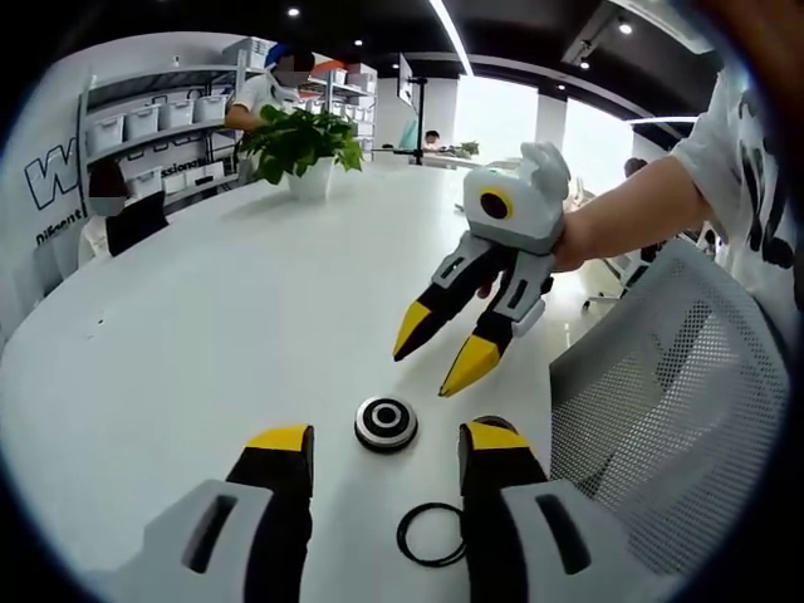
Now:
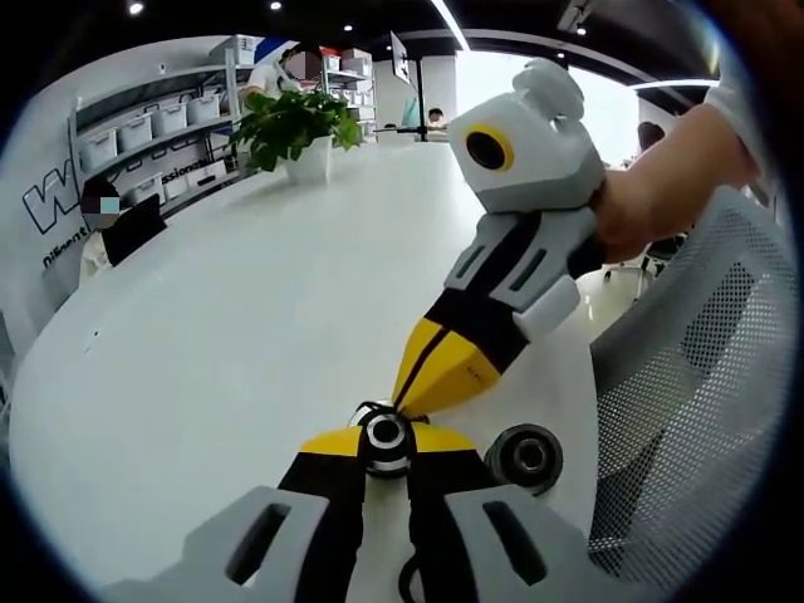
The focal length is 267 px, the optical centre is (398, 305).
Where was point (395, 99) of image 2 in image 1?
[395, 120]
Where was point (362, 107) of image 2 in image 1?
[361, 123]
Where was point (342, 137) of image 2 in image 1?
[345, 159]
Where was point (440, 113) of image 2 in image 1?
[436, 136]
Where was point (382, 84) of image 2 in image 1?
[384, 103]
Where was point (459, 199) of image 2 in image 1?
[448, 229]
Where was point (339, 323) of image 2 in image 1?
[344, 331]
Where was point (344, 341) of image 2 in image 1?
[349, 346]
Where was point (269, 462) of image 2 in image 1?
hidden
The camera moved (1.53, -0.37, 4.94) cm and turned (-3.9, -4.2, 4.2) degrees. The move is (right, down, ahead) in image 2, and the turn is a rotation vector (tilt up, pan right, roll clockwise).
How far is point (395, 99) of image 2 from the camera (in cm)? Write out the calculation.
Same point in image 1: (395, 120)
Lens distortion: too large to triangulate
Depth by eye ≈ 393.5 cm
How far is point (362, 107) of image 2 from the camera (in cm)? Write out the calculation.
Same point in image 1: (361, 123)
Lens distortion: too large to triangulate
Depth by eye ≈ 317.2 cm
